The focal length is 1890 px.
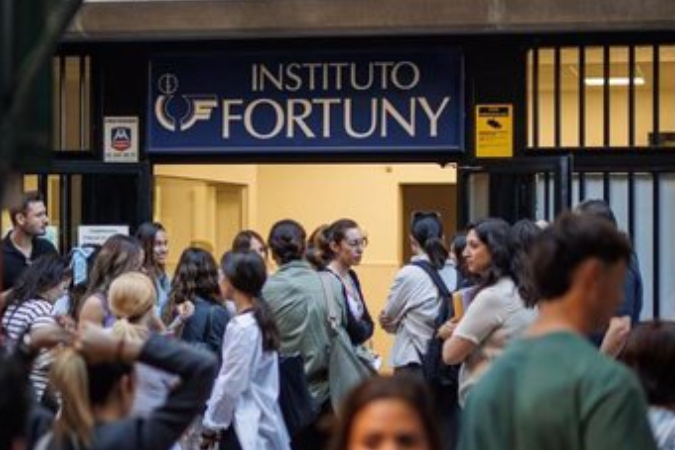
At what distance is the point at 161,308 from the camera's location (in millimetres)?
11531

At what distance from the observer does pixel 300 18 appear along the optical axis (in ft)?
44.2

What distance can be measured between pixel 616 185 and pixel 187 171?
13.0 feet

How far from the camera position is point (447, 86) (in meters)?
14.5

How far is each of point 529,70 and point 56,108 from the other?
12.4 ft

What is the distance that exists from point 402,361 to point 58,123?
4.95m

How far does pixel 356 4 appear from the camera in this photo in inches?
525

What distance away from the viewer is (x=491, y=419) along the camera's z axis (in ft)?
14.9

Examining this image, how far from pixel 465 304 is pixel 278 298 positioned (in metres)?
1.02

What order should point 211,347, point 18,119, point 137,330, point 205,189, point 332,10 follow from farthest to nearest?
1. point 205,189
2. point 332,10
3. point 211,347
4. point 137,330
5. point 18,119

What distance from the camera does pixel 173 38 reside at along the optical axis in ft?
47.3

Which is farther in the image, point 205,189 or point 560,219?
point 205,189

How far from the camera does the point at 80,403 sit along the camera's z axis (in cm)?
532

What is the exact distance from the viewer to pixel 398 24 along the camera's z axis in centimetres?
1345

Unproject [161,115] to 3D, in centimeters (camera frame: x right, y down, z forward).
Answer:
(-139, -86, 1494)

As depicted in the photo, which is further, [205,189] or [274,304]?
[205,189]

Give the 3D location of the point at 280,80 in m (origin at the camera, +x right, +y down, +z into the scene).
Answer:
(-0.44, -1.13, 14.74)

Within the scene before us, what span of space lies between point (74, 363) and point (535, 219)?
30.1 ft

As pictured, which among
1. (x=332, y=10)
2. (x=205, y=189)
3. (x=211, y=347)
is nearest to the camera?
(x=211, y=347)

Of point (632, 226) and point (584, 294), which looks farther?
point (632, 226)

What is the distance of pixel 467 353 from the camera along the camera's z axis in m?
8.96

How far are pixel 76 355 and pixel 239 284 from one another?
3941mm

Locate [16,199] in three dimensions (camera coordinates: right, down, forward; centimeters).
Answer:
(-80, -6, 470)
